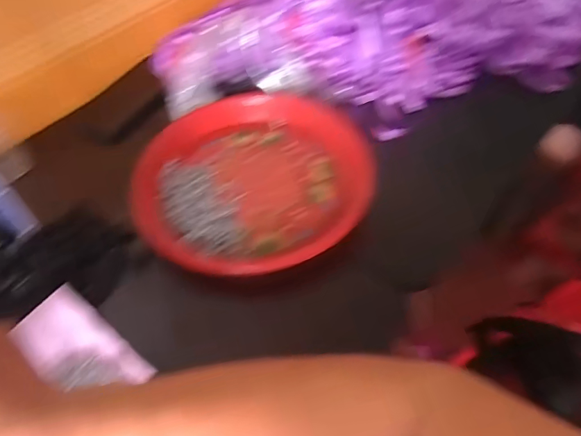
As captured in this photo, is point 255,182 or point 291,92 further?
point 291,92

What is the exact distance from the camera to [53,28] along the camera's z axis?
0.569m

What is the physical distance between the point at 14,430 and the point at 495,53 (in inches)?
25.43

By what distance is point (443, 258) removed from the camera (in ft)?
3.962

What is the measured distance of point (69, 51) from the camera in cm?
56.4

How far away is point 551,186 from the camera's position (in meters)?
1.033

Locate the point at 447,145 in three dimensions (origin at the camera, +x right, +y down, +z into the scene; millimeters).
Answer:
(401, -187, 1140)

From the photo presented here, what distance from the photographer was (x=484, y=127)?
107.6 centimetres

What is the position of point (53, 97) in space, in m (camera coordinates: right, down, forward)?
(-0.303, -0.154, 0.530)

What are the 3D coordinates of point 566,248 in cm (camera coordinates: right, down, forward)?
(64.0, 7.0, 105.3)

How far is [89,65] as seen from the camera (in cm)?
56.9

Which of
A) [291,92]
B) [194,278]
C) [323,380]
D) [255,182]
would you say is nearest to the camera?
[323,380]

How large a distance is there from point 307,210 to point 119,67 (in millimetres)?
361

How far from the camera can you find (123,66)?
1.937ft

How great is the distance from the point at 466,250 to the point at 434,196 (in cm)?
16.6

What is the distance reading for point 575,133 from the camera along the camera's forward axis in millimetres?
952

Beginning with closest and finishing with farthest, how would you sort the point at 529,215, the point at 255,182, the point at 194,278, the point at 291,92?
the point at 194,278
the point at 255,182
the point at 291,92
the point at 529,215

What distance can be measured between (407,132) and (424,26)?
2.087ft

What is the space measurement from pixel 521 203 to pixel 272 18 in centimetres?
84.0

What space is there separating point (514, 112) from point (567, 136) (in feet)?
0.393

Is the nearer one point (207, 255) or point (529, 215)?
point (207, 255)

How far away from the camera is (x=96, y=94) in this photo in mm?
563

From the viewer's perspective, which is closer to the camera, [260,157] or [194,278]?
[194,278]
